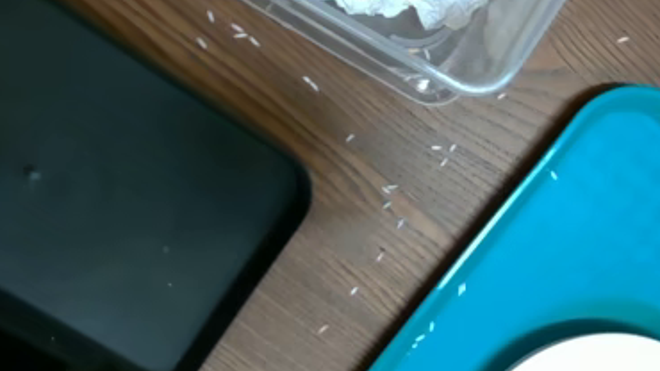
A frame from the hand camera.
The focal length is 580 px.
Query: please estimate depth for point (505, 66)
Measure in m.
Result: 0.233m.
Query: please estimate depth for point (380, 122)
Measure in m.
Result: 0.337m.
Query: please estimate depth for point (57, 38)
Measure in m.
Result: 0.329m.
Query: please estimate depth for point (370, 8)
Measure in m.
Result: 0.310m.
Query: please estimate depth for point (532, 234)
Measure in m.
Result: 0.342m.
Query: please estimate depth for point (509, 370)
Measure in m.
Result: 0.338m.
